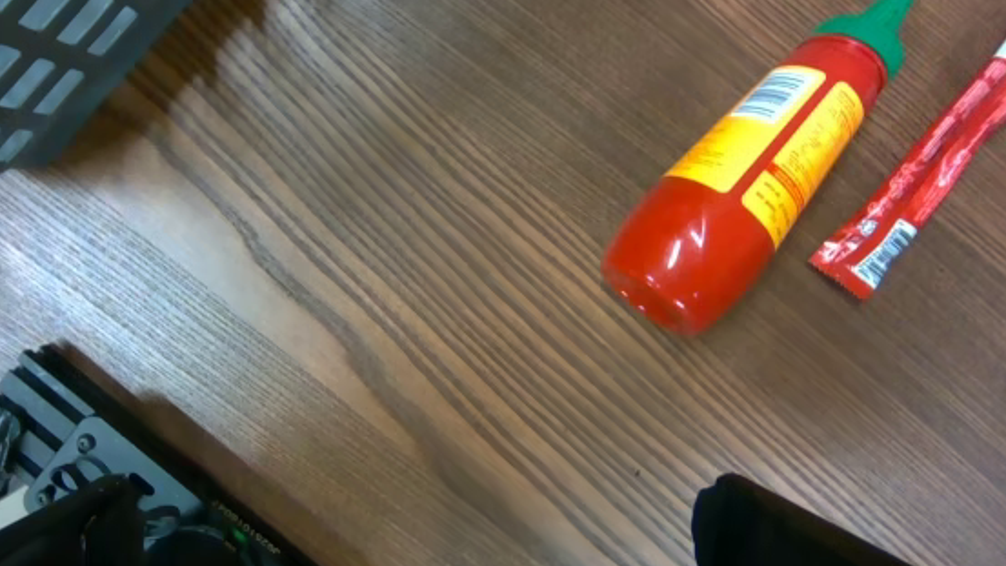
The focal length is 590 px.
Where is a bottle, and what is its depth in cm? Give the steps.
Location: (703, 233)
Endpoints: (729, 111), (816, 186)
Span in pixels = √((816 − 729)² + (186 − 111)²) = 115 px
Real span ≈ 5.0 cm
Depth = focal length × real span ÷ span in pixels = 590 × 5.0 ÷ 115 = 25.7 cm
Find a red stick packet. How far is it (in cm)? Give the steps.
Location: (855, 255)
Endpoints: (909, 153), (950, 189)
Span in pixels = √((950 − 909)² + (189 − 153)²) = 55 px
Real span ≈ 2.5 cm
Depth = focal length × real span ÷ span in pixels = 590 × 2.5 ÷ 55 = 26.8 cm
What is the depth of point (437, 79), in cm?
30.3
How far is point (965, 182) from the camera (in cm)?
29.4
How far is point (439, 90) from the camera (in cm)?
30.4
